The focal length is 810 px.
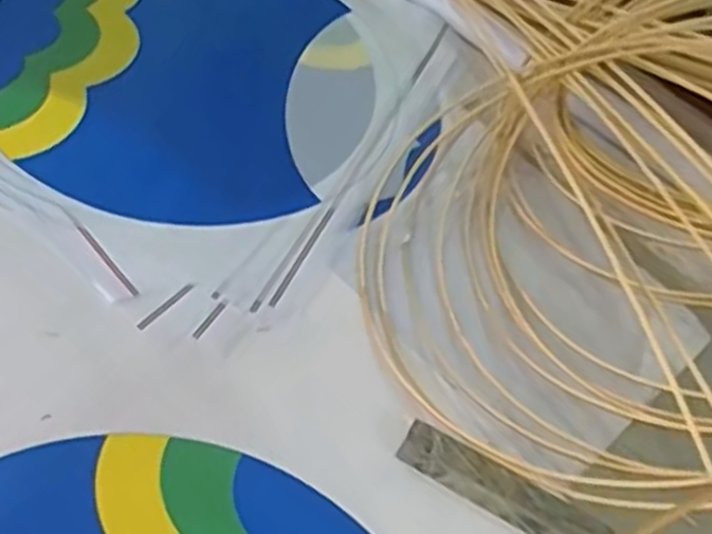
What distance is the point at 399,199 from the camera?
2.905 ft

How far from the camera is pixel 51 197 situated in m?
0.78

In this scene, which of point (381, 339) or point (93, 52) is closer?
point (381, 339)

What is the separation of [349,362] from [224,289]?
137 millimetres

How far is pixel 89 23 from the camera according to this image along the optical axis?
0.98 metres

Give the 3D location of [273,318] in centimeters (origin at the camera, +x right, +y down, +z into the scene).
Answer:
(-7.9, 4.9, 76.5)

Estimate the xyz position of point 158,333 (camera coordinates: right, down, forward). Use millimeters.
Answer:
(-179, 60, 718)

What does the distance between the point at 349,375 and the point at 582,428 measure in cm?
22.0

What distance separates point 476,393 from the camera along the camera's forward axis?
770 mm

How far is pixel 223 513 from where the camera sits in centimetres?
62.9

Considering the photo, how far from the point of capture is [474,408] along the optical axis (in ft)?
2.49

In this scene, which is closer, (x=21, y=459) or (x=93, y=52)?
(x=21, y=459)

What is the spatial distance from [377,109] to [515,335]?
0.33 metres

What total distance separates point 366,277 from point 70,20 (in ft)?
1.66

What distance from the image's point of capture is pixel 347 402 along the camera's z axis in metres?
0.73

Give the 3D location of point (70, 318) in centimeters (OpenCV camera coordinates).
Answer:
(-25.0, 4.6, 69.1)

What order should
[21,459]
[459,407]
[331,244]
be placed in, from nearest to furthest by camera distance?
[21,459], [459,407], [331,244]

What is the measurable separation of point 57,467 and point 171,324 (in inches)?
6.60

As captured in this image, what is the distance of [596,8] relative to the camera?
1.03 meters

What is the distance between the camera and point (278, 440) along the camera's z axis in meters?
0.69

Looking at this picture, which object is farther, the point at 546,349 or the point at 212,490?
the point at 546,349

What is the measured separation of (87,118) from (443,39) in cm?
49.3

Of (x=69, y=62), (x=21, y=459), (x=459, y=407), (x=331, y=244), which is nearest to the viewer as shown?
(x=21, y=459)
